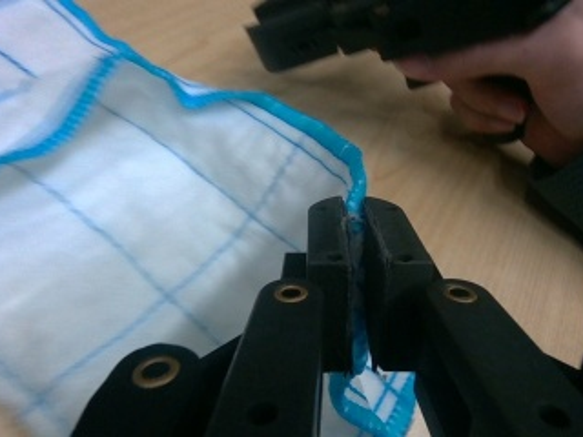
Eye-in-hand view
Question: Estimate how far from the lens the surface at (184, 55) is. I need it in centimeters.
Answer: Approximately 22.3cm

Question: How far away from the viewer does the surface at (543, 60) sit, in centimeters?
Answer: Approximately 15.1cm

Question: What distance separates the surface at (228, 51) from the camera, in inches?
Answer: Approximately 9.2in

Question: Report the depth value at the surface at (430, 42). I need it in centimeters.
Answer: Approximately 15.0cm

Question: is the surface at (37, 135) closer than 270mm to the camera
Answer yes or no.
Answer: Yes

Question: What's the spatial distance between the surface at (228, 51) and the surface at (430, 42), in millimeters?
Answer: Approximately 128mm

